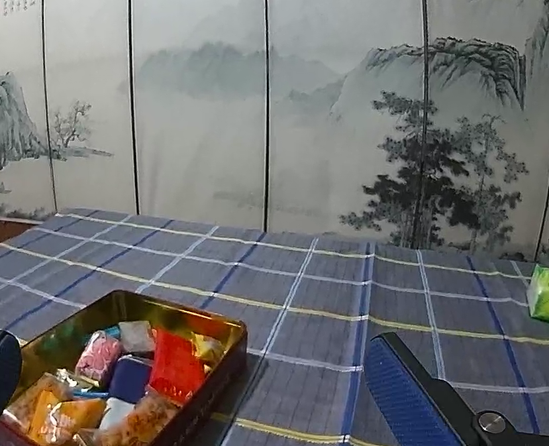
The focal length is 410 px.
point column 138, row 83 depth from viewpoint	133.4 centimeters
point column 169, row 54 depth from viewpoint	127.7 centimeters
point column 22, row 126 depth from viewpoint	154.5 centimeters
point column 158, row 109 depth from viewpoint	134.7 centimeters
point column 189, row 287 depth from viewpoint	58.5 centimeters
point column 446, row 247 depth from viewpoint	125.3 centimeters
